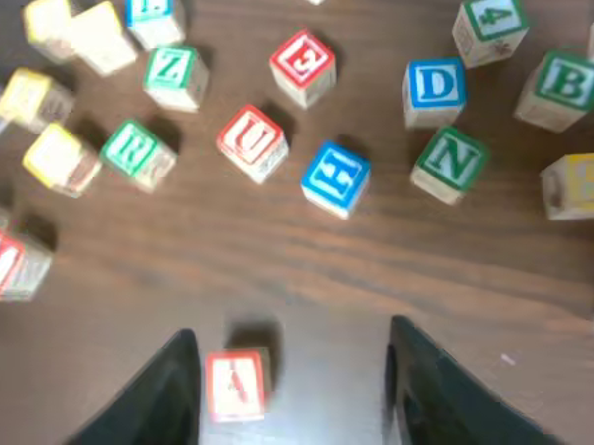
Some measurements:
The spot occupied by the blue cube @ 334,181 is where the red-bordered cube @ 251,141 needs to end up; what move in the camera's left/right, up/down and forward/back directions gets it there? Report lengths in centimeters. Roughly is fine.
right by 5; down by 2; back by 1
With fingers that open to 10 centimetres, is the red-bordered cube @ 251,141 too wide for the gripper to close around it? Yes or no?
no
